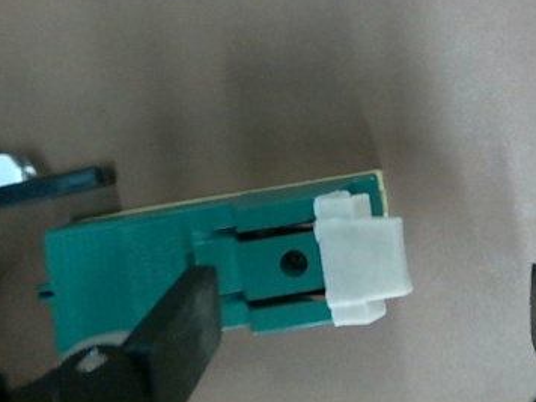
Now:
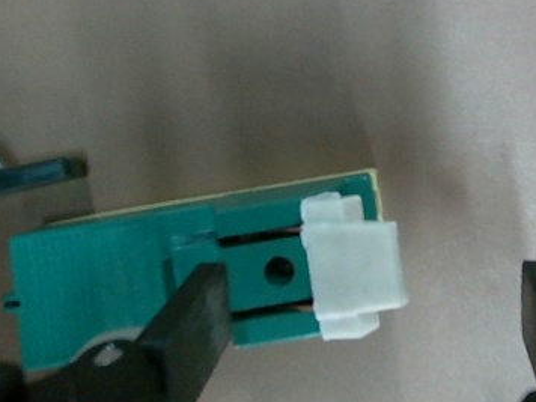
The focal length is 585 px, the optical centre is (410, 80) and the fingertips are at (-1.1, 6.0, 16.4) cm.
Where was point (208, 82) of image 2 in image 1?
[223, 87]
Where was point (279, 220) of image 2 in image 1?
[293, 216]
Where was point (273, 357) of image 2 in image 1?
[288, 343]
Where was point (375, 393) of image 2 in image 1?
[381, 379]
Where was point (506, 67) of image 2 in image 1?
[504, 74]
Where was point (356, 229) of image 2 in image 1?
[364, 224]
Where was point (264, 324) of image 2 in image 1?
[279, 312]
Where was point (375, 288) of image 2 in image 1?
[382, 278]
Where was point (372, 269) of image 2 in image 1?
[380, 261]
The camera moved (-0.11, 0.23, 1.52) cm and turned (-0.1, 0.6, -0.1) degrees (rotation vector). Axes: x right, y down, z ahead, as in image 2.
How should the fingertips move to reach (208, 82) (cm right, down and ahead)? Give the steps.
Match in image 1: (223, 87)
Lens distortion: small
Without the rotation = (223, 87) rotated by (0.1, -0.6, 0.1) degrees = (216, 86)
Parallax in x = 216 - 208 = 8 px, too small to triangulate
Depth by eye ≈ 22.2 cm
Right of the camera = (x - centre x) × depth / focal length = (208 - 410) × 22.2 / 585 = -7.7 cm
Down from the camera = (y - centre y) × depth / focal length = (82 - 80) × 22.2 / 585 = 0.1 cm
From the fingertips = (right, down, depth) - fingertips = (-7.7, 0.1, 22.2) - (-1.1, 6.0, 16.4) = (-6.6, -5.9, 5.8) cm
Would closing now pinch that exact spot? no
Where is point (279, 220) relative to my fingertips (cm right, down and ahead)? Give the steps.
Match in image 1: (293, 216)
Lens distortion: small
Without the rotation = (293, 216) rotated by (0.1, -0.6, 0.1) degrees = (286, 215)
Parallax in x = 286 - 279 = 7 px, too small to triangulate
Depth by eye ≈ 17.2 cm
Right of the camera = (x - centre x) × depth / focal length = (279 - 410) × 17.2 / 585 = -3.9 cm
Down from the camera = (y - centre y) × depth / focal length = (220 - 80) × 17.2 / 585 = 4.1 cm
From the fingertips = (right, down, depth) - fingertips = (-3.9, 4.1, 17.2) - (-1.1, 6.0, 16.4) = (-2.8, -1.9, 0.8) cm
Would closing now pinch that exact spot? maybe
